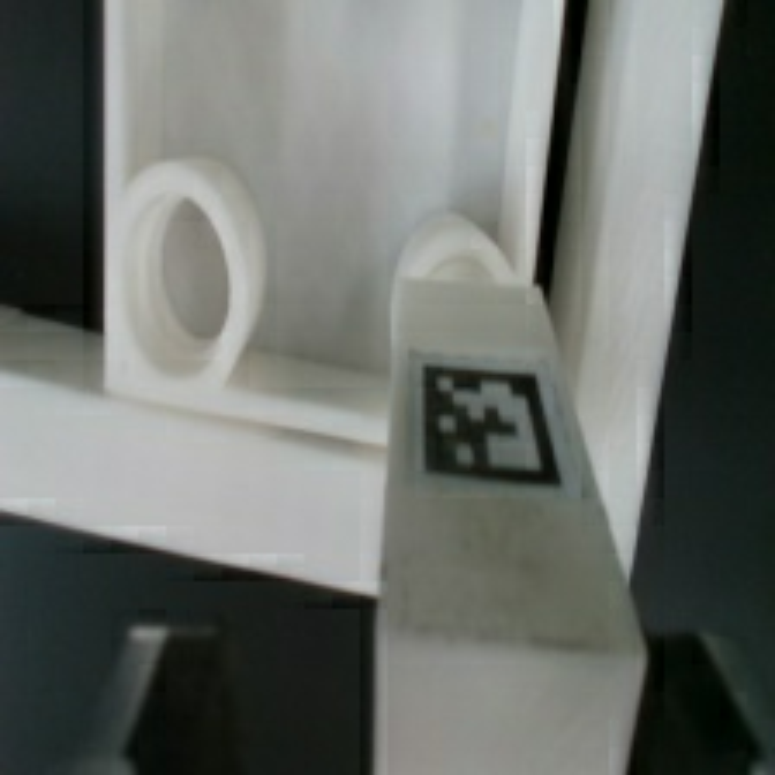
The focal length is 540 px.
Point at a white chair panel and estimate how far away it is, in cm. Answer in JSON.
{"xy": [295, 330], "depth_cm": 16.1}
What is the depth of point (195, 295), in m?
0.16
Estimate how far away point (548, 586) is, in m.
0.07
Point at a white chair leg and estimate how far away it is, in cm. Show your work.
Position in the image: (503, 520)
Opposite edges: (385, 527), (607, 527)
Apparent size = 607 - 385 = 222 px
Physical size ≈ 3.0 cm
Depth = focal length × physical size / apparent size = 540 × 3.0 / 222 = 7.3 cm
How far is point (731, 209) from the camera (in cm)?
16.1
